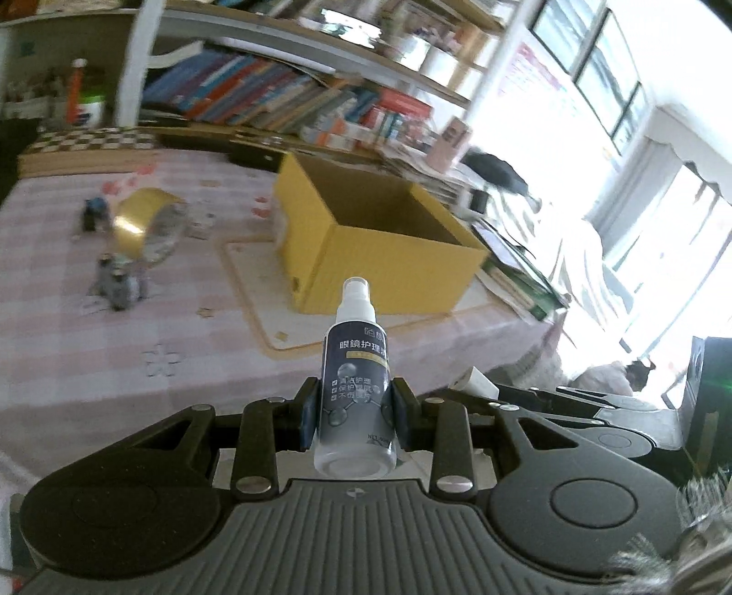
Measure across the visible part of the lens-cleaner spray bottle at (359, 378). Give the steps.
Actual span ≈ 2.9 cm
Edge pixels: (321, 378), (390, 378)
Apparent span = 390 − 321 = 69 px
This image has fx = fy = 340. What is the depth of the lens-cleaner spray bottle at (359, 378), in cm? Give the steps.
Distance = focal length × actual span ÷ apparent span = 340 × 2.9 ÷ 69 = 14.3 cm
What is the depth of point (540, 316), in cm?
62.7
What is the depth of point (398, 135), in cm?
93.3
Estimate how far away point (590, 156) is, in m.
2.058
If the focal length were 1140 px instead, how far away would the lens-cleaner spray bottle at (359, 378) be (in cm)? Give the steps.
Distance = focal length × actual span ÷ apparent span = 1140 × 2.9 ÷ 69 = 47.9 cm
